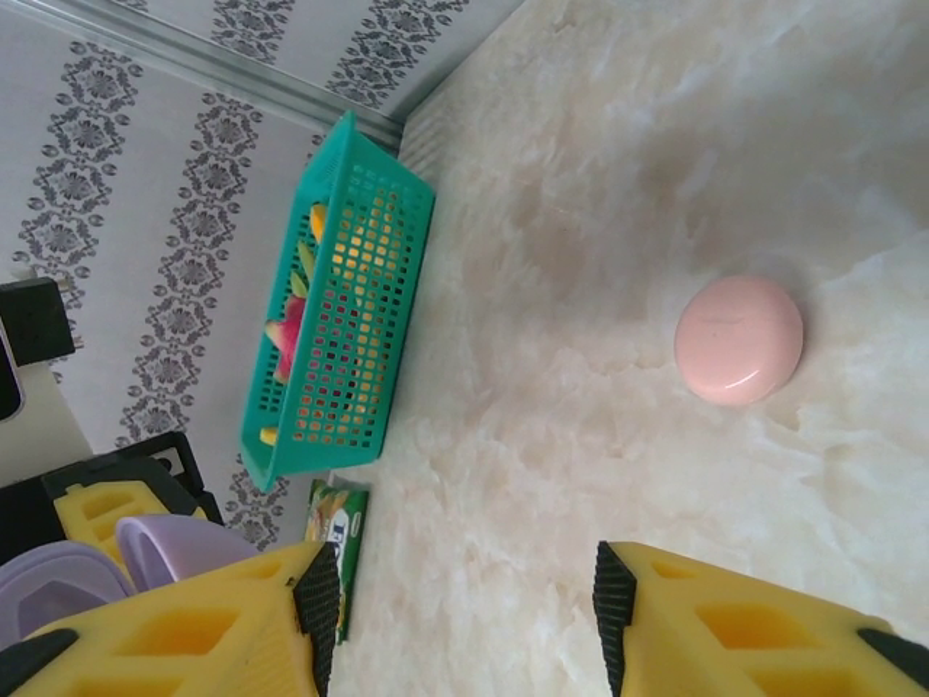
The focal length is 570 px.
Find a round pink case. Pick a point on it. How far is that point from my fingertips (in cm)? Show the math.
Where the fingertips would meet: at (468, 570), depth: about 9.3 cm
Round pink case: at (738, 340), depth: about 20.4 cm
Ahead = object depth - fingertip depth = 20.4 - 9.3 = 11.1 cm
Right of the fingertips: about 9.7 cm
Down from the fingertips: about -4.0 cm
Distance = sqrt(ahead^2 + right^2 + down^2) = sqrt(11.1^2 + 9.7^2 + (-4.0)^2) = 15.3 cm
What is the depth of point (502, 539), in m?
0.34
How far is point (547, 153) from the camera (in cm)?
39.4
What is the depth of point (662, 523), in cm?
24.1
